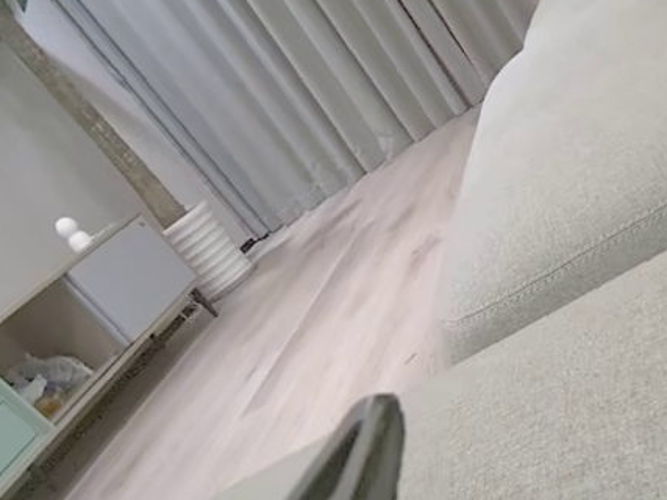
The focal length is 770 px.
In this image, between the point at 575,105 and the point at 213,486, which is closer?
the point at 575,105

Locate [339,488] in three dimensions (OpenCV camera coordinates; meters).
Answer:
(0.000, 0.027, 0.089)

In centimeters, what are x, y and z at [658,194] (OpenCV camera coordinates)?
(24.5, -4.7, 56.5)

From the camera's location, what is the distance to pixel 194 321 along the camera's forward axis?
356.9cm

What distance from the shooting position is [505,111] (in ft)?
3.646

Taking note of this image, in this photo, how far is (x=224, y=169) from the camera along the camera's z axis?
4.382 m

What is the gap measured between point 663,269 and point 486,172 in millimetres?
503

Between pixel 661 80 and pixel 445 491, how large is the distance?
1.742 ft

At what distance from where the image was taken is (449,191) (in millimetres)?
2653

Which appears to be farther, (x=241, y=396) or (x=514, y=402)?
(x=241, y=396)

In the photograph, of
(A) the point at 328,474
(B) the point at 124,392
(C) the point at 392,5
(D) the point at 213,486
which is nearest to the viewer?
(A) the point at 328,474

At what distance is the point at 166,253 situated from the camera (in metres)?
3.334

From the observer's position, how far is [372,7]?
3.814m

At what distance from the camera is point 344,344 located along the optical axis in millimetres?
1989

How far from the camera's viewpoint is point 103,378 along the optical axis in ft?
9.344

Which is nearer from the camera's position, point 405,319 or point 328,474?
point 328,474

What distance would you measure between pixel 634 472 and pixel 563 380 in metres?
0.093

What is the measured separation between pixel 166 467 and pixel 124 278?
1.163 m

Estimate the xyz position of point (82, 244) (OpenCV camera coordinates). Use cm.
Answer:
(-93.4, -0.3, 335.1)

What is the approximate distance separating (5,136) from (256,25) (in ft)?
3.968

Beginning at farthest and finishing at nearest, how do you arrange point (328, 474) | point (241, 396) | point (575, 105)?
point (241, 396) > point (575, 105) > point (328, 474)

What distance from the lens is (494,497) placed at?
0.955 ft

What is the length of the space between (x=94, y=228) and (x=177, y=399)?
4.130 feet
